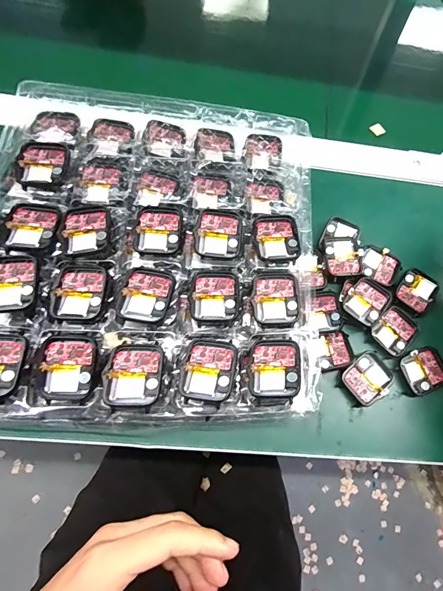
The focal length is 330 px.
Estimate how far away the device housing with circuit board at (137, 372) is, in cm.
23.3
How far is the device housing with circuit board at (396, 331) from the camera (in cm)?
32.0
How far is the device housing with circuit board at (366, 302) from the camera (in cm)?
31.8
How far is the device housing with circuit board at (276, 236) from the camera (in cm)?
28.4
